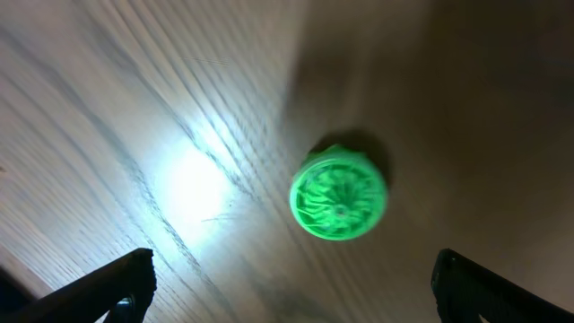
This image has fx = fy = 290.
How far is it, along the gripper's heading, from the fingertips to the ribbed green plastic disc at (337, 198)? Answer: around 62 millimetres
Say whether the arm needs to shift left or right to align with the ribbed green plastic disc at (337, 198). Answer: right
